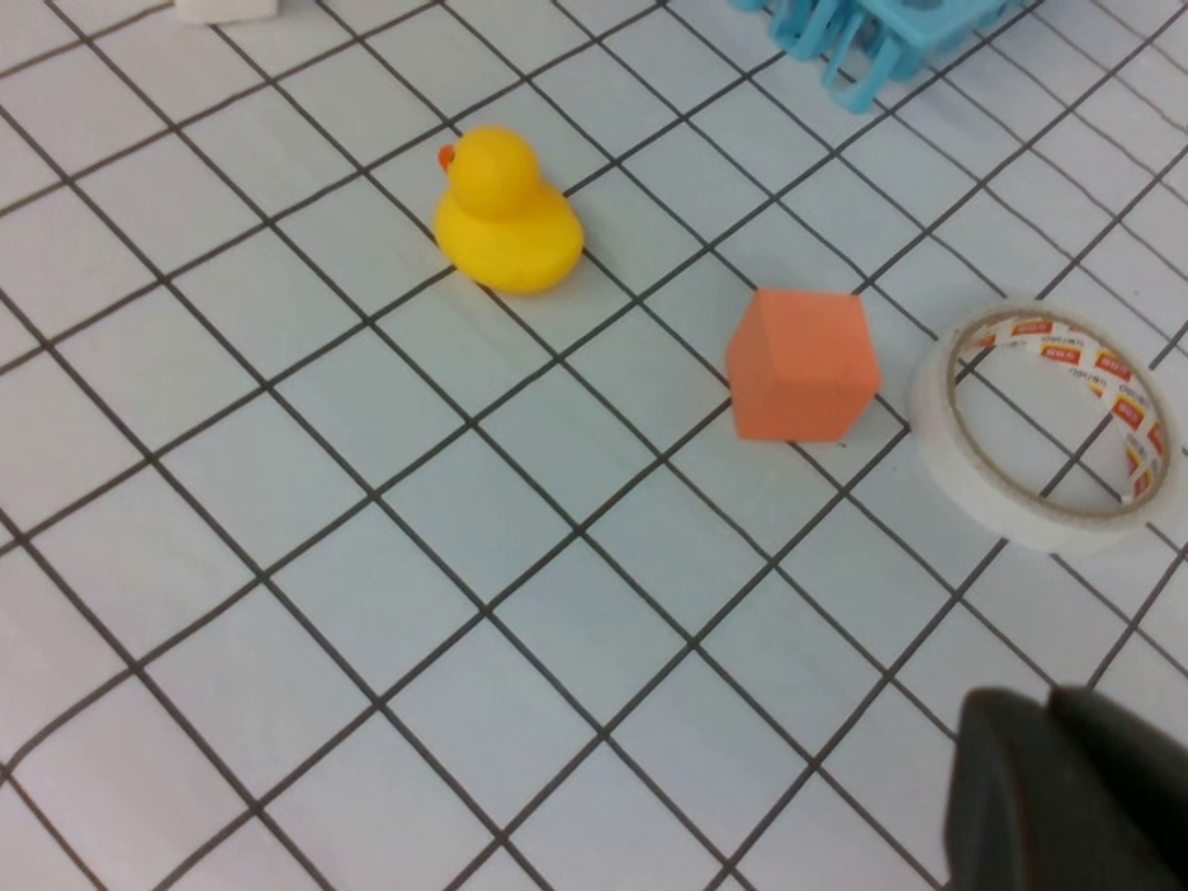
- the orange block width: 5 centimeters
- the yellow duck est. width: 4 centimeters
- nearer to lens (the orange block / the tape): The orange block
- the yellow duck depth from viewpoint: 37 centimeters
